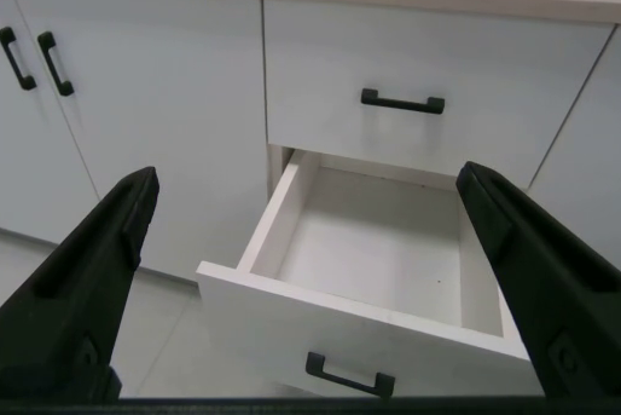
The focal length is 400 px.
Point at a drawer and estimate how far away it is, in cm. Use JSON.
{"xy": [505, 65], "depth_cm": 45.1}
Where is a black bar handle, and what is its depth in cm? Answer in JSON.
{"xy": [387, 386], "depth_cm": 44.8}
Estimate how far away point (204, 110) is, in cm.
60.7
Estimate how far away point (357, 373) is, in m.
0.460
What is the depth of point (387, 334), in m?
0.403
